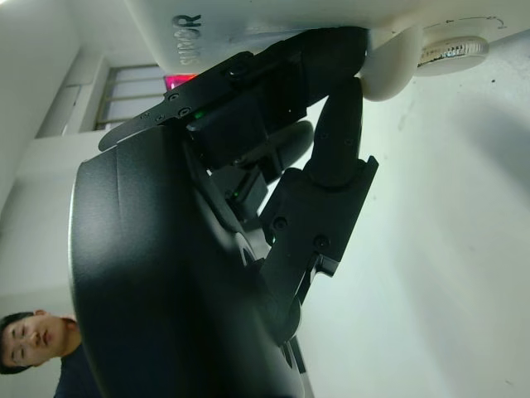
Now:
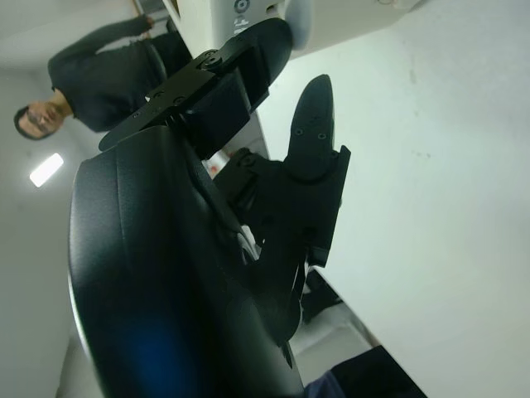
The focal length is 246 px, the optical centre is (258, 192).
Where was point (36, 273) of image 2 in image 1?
out of view
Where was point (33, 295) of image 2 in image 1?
out of view
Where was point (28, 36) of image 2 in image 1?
out of view
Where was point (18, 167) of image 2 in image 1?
out of view
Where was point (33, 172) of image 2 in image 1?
out of view
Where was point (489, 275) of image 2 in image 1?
[340, 341]
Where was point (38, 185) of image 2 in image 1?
out of view
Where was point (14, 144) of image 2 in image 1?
out of view
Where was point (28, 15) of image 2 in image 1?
out of view
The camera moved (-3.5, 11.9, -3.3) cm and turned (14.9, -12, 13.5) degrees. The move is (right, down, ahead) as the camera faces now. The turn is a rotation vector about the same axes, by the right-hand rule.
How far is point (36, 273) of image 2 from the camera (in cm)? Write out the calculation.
Match in image 1: out of view, so can't triangulate
Depth by eye ≈ 219.9 cm
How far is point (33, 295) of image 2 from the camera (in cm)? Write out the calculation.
Match in image 1: out of view, so can't triangulate
Depth by eye ≈ 212.7 cm
